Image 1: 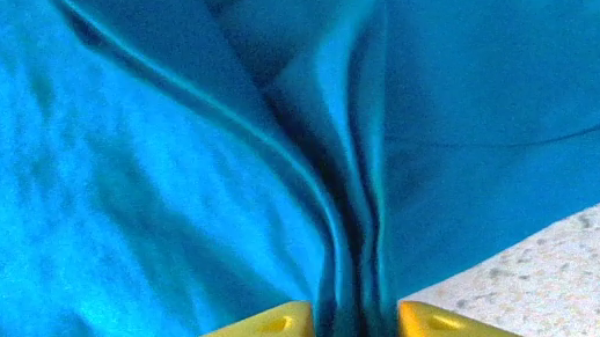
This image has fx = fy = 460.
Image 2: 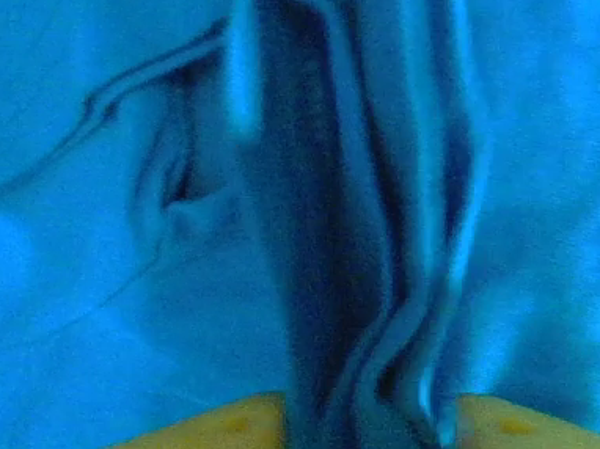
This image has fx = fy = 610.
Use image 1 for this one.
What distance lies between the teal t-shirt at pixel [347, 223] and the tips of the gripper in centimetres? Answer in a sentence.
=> From the fingertips, the distance to the teal t-shirt at pixel [347, 223] comes to 3.8 centimeters.
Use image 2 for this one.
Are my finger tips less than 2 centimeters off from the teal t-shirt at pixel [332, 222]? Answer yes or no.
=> no
